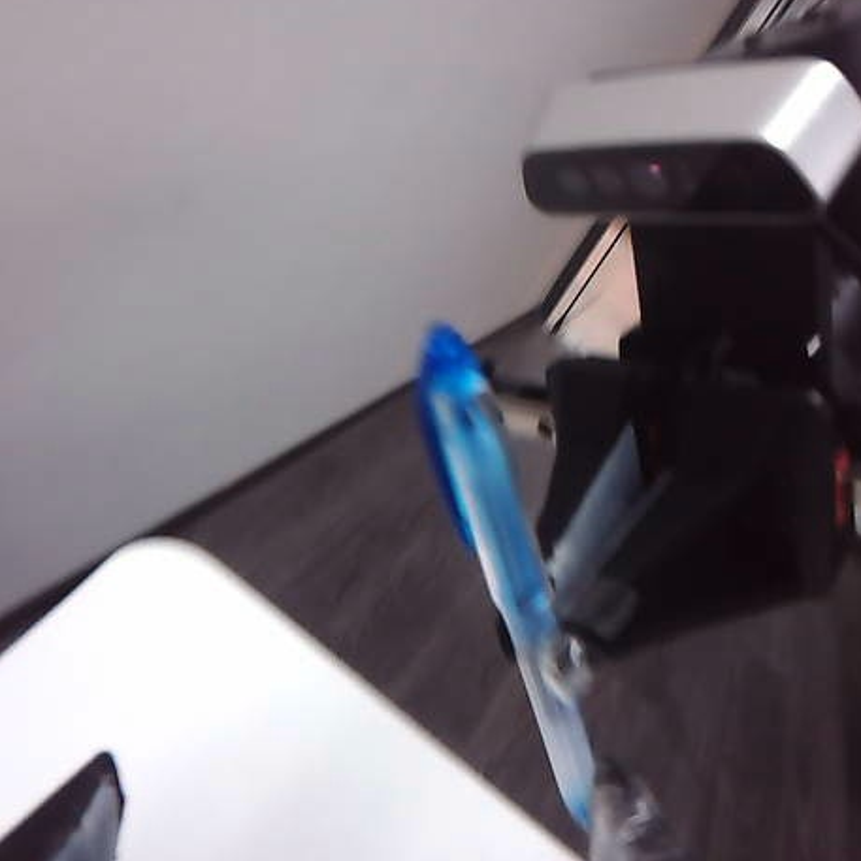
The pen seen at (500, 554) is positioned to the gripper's right.
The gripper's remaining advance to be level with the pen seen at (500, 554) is 7.7 centimeters.
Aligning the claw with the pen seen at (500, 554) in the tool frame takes 2.2 centimeters right and 2.5 centimeters down.
